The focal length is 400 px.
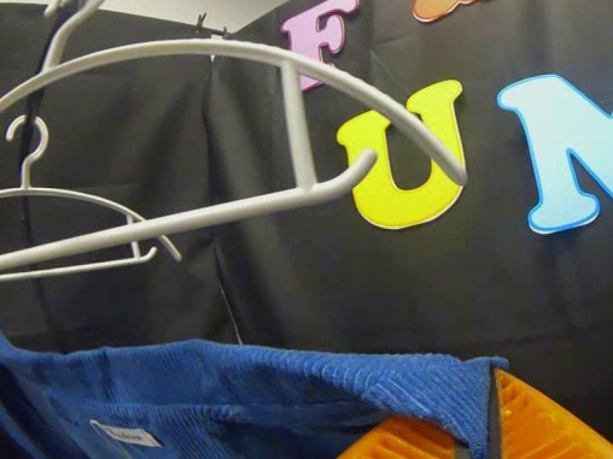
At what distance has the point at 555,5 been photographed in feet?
1.688

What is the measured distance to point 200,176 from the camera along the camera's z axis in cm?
113.7

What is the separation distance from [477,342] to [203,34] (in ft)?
4.728

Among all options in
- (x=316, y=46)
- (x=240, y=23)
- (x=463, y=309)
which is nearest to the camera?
(x=463, y=309)

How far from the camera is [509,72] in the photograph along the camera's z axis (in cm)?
58.0

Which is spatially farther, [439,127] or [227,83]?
[227,83]

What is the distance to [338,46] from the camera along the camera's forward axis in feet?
2.963

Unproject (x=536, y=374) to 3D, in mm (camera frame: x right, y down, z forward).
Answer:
(332, 274, 492)

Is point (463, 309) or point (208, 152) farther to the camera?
point (208, 152)

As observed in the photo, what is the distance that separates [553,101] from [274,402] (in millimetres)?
639

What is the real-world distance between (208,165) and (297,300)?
56.4 centimetres

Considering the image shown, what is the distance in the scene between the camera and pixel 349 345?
75.5 centimetres

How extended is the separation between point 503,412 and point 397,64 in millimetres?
837

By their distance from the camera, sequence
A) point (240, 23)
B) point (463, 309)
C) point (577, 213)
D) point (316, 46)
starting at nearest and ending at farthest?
1. point (577, 213)
2. point (463, 309)
3. point (316, 46)
4. point (240, 23)

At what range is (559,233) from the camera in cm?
48.8

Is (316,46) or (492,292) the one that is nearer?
(492,292)

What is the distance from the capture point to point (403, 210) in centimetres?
70.1

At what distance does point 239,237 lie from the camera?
1032 mm

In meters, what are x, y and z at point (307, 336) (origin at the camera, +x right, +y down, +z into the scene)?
(-0.015, 0.266, 0.841)

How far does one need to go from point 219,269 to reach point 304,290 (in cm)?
32.2

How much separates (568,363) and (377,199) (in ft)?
1.612

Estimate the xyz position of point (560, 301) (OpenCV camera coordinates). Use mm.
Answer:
(366, 135, 477)

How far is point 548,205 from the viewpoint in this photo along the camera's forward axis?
505mm
